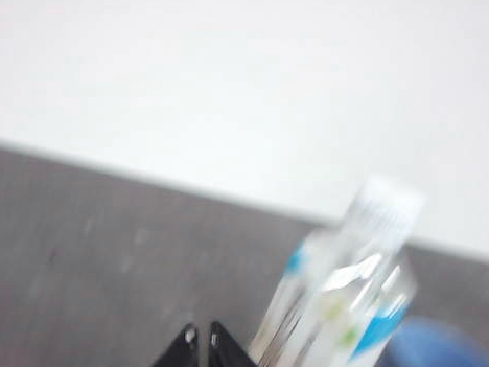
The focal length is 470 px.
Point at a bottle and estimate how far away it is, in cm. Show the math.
Pixel: (344, 295)
Edge pixels: (286, 267), (396, 325)
Size in pixels = √((396 - 286)² + (325 - 267)²) = 124 px
Physical size ≈ 5.9 cm
Distance from the camera = focal length · physical size / size in pixels = 470 · 5.9 / 124 = 22.4 cm
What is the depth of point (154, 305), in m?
0.458
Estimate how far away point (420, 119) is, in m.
0.772
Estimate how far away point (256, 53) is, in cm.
68.2
